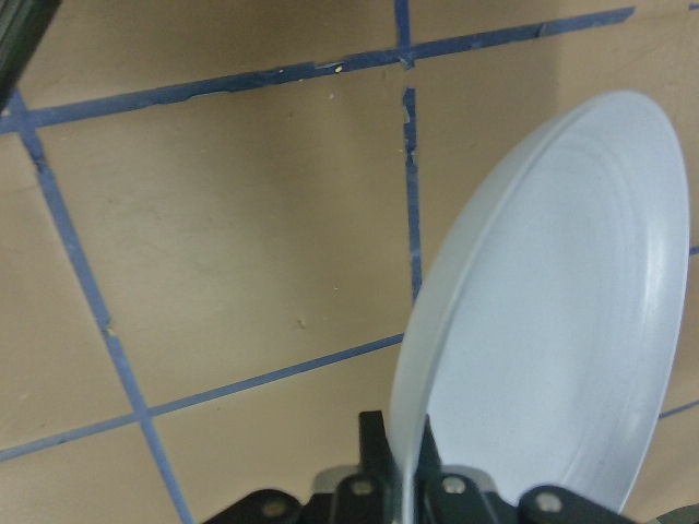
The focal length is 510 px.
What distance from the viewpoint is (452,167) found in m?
0.393

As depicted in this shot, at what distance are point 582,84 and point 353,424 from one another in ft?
1.170

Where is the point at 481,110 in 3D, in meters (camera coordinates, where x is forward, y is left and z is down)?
(0.378, -0.096, -0.115)

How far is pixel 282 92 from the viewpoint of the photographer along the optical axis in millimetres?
330

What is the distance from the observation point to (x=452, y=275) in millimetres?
125

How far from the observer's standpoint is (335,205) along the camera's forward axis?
1.241ft

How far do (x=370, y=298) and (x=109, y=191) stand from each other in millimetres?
213

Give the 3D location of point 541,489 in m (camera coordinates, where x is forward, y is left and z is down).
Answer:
(0.107, -0.040, 0.048)

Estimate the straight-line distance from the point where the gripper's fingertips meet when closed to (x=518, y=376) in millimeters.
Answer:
73

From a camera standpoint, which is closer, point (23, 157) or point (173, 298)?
point (23, 157)

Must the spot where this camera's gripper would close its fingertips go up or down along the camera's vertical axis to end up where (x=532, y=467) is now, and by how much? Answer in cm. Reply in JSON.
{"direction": "down", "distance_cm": 3.3}

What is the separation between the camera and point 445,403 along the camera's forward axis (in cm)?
18.8

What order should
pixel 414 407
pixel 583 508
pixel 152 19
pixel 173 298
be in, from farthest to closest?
1. pixel 173 298
2. pixel 152 19
3. pixel 414 407
4. pixel 583 508

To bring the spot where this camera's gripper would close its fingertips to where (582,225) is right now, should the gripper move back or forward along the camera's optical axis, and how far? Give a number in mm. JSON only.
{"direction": "forward", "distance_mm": 31}

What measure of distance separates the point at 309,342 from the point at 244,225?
0.122m

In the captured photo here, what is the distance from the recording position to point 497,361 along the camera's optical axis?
0.198m

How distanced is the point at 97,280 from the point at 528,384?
0.944 ft

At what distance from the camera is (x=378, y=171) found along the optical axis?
37.6 centimetres

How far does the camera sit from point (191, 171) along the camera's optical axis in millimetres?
336

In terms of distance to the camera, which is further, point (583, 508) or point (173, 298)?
point (173, 298)

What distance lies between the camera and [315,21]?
317 millimetres

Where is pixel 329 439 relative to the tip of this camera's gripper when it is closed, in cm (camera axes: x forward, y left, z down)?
(32.8, 3.5, 11.2)

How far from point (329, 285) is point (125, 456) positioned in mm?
226

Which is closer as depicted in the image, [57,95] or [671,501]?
[57,95]

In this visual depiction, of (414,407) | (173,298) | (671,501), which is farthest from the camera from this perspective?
(671,501)

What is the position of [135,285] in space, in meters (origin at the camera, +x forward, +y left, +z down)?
(0.360, 0.154, 0.015)

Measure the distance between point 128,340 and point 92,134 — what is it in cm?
15.3
